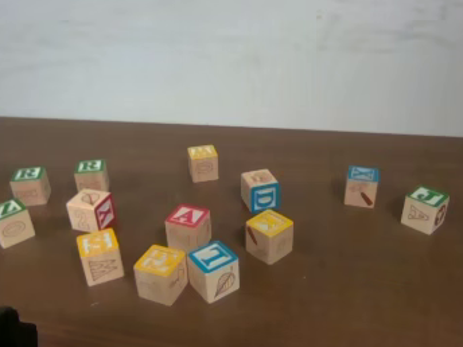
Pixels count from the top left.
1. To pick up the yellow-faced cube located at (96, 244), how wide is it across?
approximately 29 millimeters
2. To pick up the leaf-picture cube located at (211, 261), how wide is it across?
approximately 42 millimeters
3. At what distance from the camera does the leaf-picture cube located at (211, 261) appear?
approximately 335 millimeters
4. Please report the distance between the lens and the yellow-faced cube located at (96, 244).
approximately 359 millimeters
